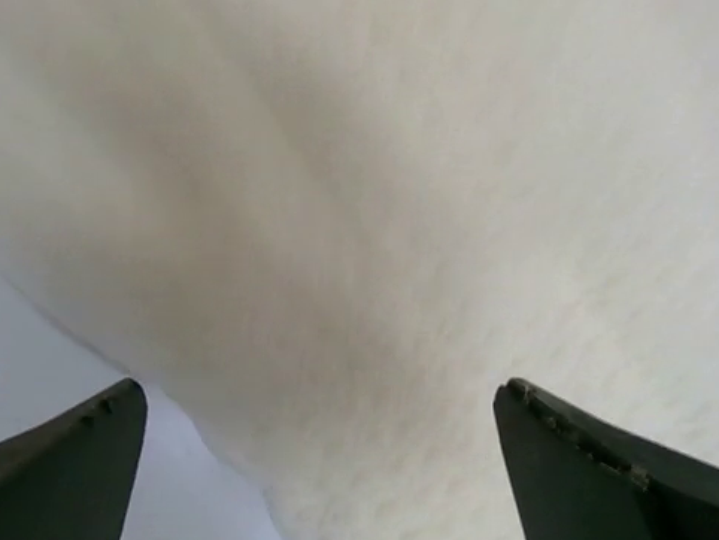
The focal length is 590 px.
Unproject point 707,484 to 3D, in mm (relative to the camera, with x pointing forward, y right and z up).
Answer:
(82, 48, -30)

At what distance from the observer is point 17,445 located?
9.6 centimetres

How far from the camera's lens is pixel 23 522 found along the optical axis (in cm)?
8.4

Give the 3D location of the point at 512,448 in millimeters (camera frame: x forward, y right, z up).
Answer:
(139, 36, -42)

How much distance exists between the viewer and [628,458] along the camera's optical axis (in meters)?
0.092

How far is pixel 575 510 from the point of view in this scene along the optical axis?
0.104 m

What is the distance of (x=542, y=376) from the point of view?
24.7 cm

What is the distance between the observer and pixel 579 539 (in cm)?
10.2

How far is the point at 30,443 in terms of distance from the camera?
0.317 feet

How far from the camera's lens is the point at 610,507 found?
3.59 inches

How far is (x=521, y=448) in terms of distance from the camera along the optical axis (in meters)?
0.132
